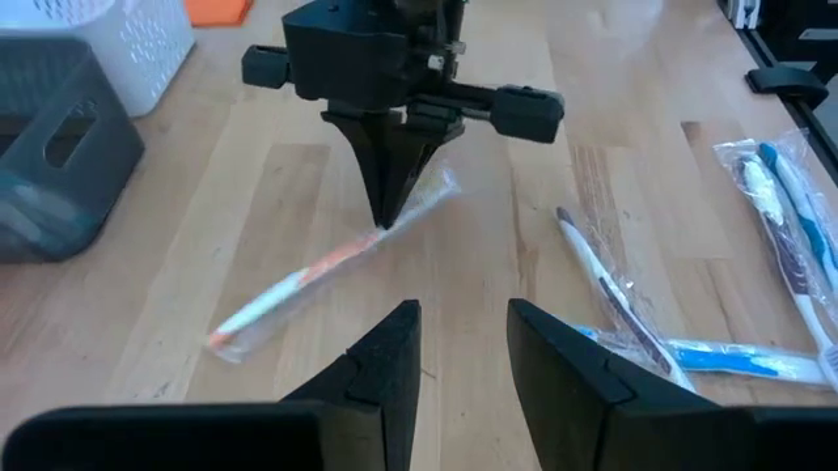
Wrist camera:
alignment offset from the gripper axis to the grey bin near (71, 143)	24.0 centimetres to the left, 2.1 centimetres up
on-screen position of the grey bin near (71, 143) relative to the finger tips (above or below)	above
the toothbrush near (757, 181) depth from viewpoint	29.5 centimetres
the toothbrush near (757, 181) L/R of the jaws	right
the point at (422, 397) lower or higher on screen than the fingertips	lower
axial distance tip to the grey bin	18.1 centimetres
